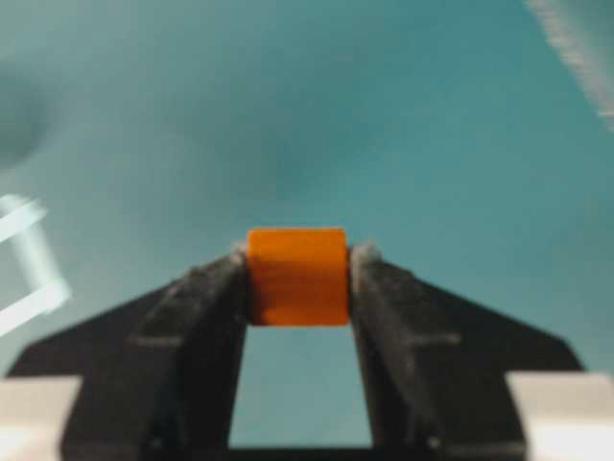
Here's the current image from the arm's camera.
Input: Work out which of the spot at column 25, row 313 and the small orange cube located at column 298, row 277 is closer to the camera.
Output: small orange cube located at column 298, row 277
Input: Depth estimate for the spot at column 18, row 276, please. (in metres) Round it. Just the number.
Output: 0.34
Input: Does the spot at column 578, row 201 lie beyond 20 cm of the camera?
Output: Yes.
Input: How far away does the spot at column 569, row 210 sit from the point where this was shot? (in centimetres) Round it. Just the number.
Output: 32
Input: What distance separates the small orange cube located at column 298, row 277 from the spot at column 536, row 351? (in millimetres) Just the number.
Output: 61
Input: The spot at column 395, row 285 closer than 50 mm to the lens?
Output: No.
